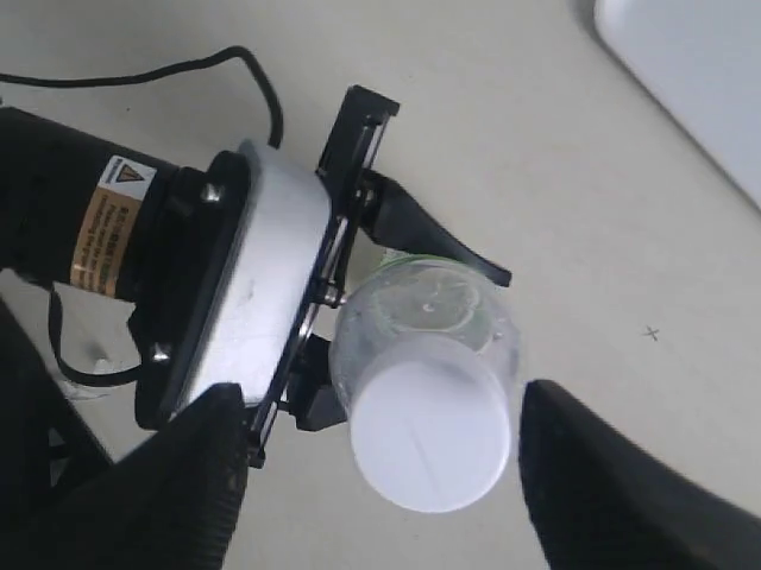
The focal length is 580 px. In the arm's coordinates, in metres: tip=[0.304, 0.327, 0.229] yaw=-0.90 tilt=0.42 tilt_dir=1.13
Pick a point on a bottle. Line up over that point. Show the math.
Bottle: pixel (423, 349)
Going straight down, the gripper lands at: (399, 405)
Gap right in the picture ≈ 0.005 m
Gap up in the picture ≈ 0.013 m
Picture right, in the arm's axes = (cos(yaw), sin(yaw)) = (cos(-0.90), sin(-0.90)) = (0.622, -0.783)
Picture up, in the arm's axes = (-sin(yaw), cos(yaw)) = (0.783, 0.622)
Move = gap right · picture right + gap up · picture up = 0.005 · (0.622, -0.783) + 0.013 · (0.783, 0.622) = (0.013, 0.004) m
Target = tip + move = (0.304, 0.327) + (0.013, 0.004) = (0.317, 0.331) m
Length of the move = √(0.013² + 0.004²) = 0.014 m
Lined up before the move (within 0.02 m)? 0.014 < 0.02, so yes
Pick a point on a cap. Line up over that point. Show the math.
Cap: pixel (429, 418)
Going straight down, the gripper lands at: (399, 405)
Gap right in the picture ≈ 0.007 m
Gap up in the picture ≈ -0.003 m
Picture right, in the arm's axes = (cos(yaw), sin(yaw)) = (cos(-0.90), sin(-0.90)) = (0.622, -0.783)
Picture up, in the arm's axes = (-sin(yaw), cos(yaw)) = (0.783, 0.622)
Move = gap right · picture right + gap up · picture up = 0.007 · (0.622, -0.783) + (-0.003) · (0.783, 0.622) = (0.002, -0.007) m
Target = tip + move = (0.304, 0.327) + (0.002, -0.007) = (0.306, 0.320) m
Length of the move = √(0.002² + (-0.007)²) = 0.007 m
Lined up before the move (within 0.02 m)? 0.007 < 0.02, so yes
